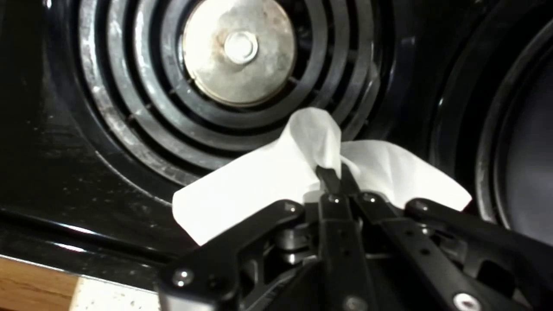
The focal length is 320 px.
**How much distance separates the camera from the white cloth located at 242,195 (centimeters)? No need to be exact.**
17

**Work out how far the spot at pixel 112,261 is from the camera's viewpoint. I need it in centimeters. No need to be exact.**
17

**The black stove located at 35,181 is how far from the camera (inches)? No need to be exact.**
7

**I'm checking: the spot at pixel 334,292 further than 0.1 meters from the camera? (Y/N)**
N.

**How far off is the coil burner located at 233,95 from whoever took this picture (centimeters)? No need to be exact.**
16

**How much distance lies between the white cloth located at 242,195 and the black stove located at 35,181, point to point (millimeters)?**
108

